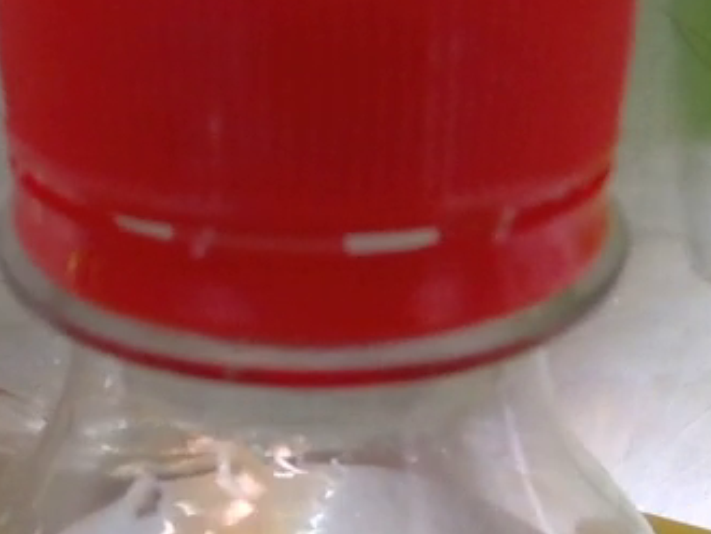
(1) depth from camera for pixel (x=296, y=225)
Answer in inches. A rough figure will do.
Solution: Approximately 2 inches
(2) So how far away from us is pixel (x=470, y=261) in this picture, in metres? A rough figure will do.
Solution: Approximately 0.06 metres
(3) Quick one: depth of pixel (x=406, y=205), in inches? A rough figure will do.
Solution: Approximately 2 inches
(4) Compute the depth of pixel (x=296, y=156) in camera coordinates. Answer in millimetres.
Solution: Approximately 54 millimetres
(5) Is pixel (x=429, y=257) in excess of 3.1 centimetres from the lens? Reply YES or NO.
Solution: YES
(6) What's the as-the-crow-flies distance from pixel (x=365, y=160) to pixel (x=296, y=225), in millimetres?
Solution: Approximately 6 millimetres
